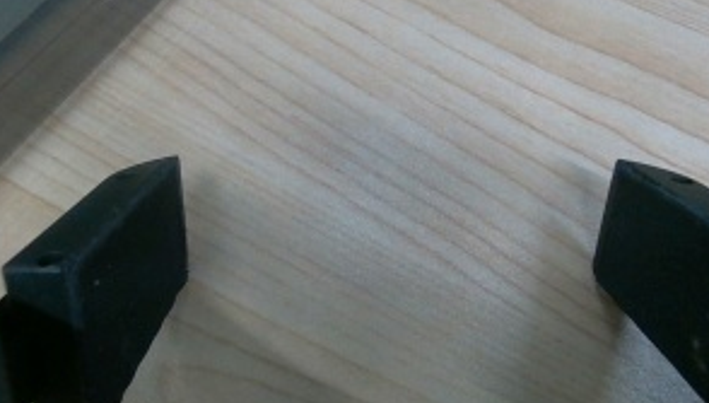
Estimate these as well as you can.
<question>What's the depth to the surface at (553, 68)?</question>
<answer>Approximately 12.3 cm</answer>
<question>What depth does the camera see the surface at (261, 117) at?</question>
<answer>Approximately 11.6 cm</answer>
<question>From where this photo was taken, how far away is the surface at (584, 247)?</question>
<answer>Approximately 10.5 cm</answer>
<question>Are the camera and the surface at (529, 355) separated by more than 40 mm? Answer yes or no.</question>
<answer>Yes</answer>
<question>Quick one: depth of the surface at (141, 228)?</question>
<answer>Approximately 7.3 cm</answer>
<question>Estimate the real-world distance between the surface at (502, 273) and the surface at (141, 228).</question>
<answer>Approximately 6.6 cm</answer>
